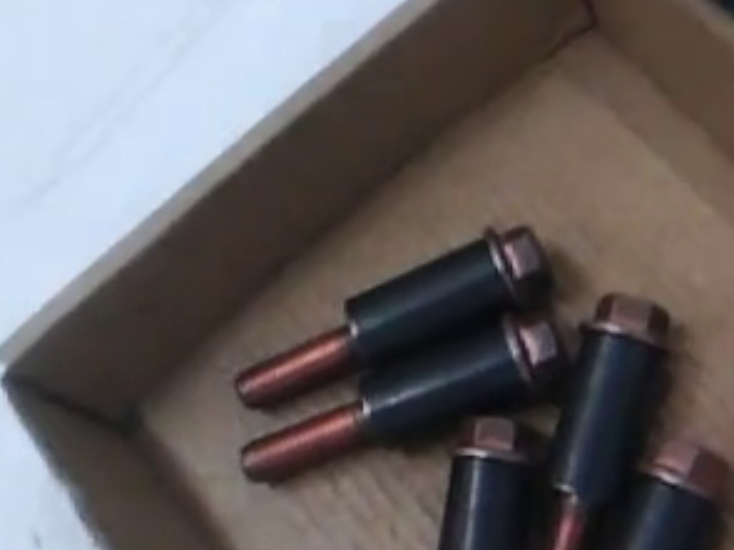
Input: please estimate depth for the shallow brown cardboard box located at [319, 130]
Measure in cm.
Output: 26.9
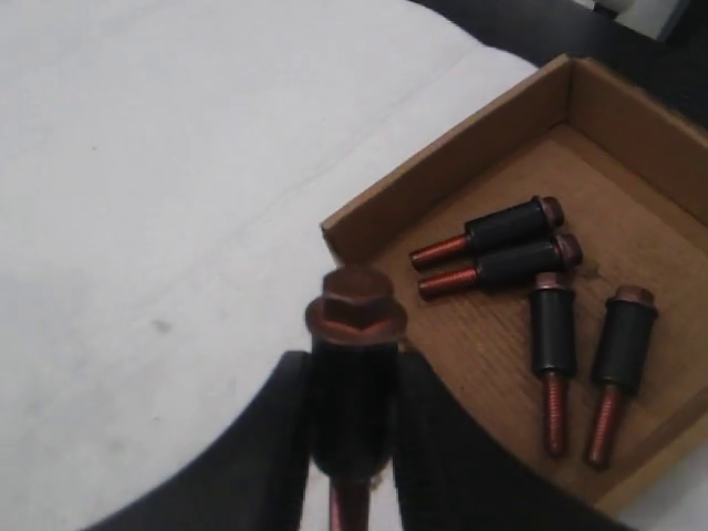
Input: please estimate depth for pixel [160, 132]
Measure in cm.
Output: 36.0
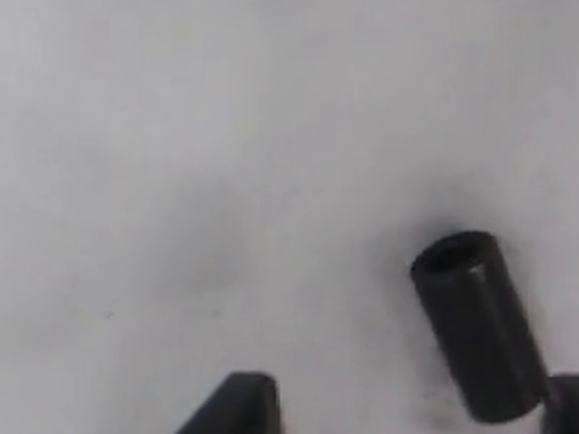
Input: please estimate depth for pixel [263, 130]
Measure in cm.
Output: 18.0
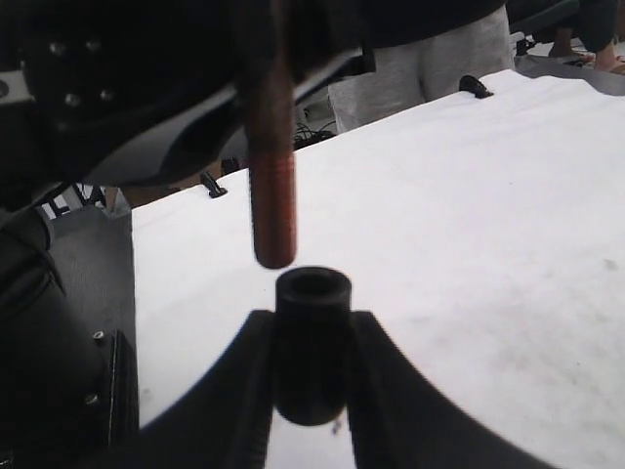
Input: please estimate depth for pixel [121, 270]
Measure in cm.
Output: 51.8
